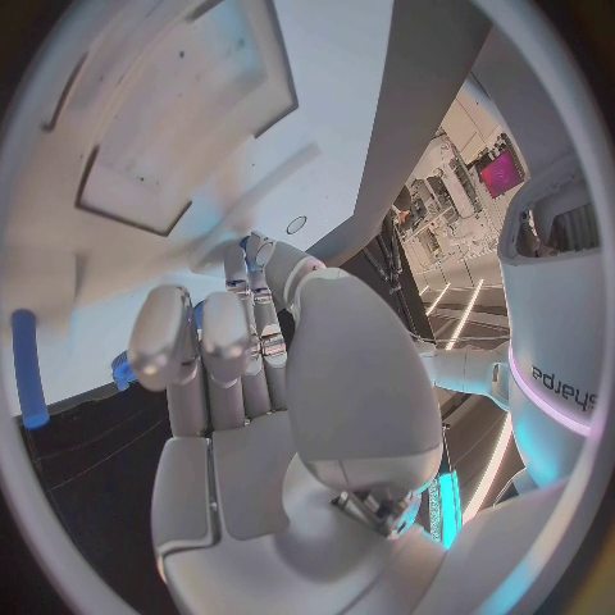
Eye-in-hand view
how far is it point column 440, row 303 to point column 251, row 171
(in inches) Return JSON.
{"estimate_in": 194.6}
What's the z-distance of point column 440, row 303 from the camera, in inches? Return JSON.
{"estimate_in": 139.7}
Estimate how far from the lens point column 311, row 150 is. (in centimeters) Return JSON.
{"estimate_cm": 9.1}
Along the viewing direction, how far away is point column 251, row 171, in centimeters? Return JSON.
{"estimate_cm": 7.9}
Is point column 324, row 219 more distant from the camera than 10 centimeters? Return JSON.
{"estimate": true}
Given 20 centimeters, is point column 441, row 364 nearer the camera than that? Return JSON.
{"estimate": false}
